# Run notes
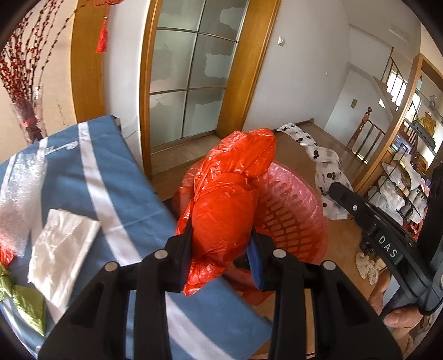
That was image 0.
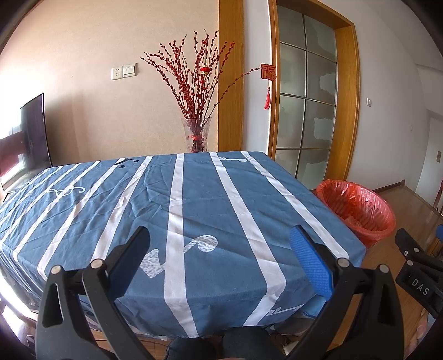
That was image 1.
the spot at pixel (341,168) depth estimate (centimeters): 145.6
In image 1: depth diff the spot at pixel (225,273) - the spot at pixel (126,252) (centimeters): 12.9
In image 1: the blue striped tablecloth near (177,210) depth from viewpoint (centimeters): 33.0
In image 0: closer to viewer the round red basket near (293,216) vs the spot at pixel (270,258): spot at pixel (270,258)
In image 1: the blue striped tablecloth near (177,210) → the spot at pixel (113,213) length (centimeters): 14.2
